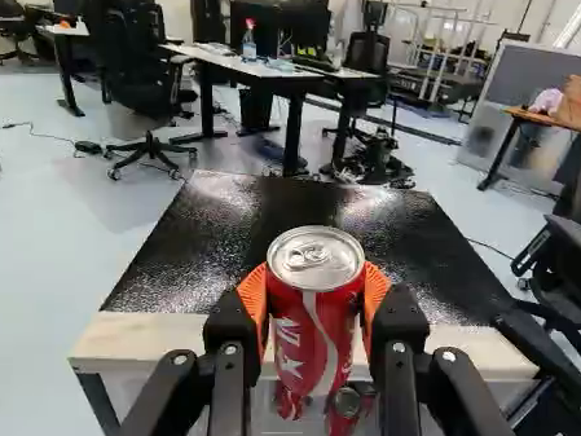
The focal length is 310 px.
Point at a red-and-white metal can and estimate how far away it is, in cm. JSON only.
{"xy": [316, 261], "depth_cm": 17.7}
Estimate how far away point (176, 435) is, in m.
0.110
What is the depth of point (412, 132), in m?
4.294
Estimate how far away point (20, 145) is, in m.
2.321
